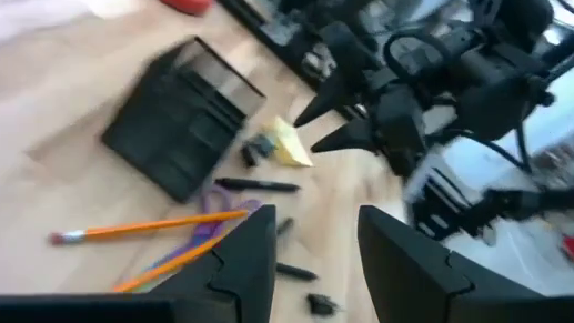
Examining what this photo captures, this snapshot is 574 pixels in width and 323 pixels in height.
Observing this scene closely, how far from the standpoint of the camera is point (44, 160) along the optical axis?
0.265m

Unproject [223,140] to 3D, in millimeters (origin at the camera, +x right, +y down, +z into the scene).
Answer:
(-70, -23, 397)

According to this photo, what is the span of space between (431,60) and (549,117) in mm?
3905

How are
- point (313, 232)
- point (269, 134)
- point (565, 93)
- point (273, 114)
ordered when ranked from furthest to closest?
1. point (565, 93)
2. point (273, 114)
3. point (269, 134)
4. point (313, 232)

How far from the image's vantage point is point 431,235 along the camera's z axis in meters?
0.895

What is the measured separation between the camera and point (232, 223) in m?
0.343

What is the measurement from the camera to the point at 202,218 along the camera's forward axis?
319mm

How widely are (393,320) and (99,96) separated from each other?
1.089ft

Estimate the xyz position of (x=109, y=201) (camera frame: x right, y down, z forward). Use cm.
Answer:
(-13.8, 3.1, 27.8)

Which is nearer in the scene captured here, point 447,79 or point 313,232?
point 447,79

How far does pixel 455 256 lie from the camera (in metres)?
0.072

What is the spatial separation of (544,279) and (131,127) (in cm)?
432.2

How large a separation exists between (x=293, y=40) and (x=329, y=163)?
0.347m

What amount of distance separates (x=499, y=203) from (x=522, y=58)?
0.615 meters

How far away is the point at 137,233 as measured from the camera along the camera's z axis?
0.277 m

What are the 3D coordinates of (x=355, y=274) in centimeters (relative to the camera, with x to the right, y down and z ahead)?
(7.8, 12.9, 41.0)

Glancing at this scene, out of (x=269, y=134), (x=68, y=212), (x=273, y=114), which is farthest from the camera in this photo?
(x=273, y=114)

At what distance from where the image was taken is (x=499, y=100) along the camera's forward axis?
30.3cm

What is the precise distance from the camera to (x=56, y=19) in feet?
1.137

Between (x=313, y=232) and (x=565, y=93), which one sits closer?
(x=313, y=232)

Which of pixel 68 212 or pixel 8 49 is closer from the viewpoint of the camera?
pixel 68 212

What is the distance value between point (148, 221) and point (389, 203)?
434 mm

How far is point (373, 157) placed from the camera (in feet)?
2.276
